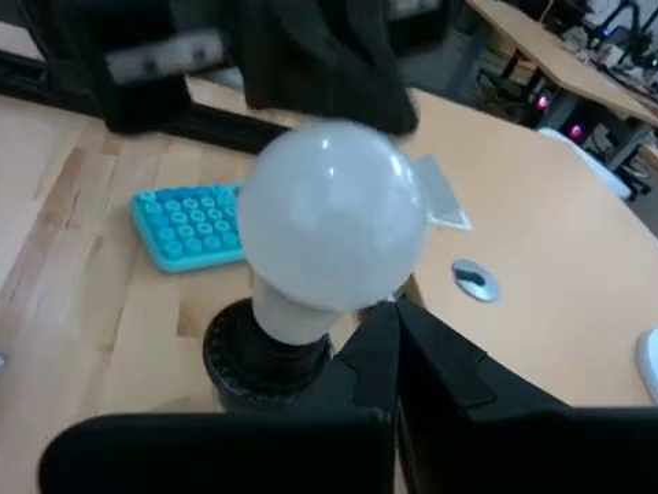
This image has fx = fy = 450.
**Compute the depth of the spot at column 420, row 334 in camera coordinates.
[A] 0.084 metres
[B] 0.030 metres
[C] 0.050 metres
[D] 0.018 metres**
A

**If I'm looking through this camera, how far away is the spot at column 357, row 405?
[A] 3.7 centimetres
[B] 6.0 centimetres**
B

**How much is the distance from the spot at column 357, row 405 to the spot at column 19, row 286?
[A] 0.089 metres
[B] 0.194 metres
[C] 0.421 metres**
C

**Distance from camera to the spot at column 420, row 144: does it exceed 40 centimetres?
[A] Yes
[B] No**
A

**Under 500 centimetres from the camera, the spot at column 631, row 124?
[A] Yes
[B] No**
A

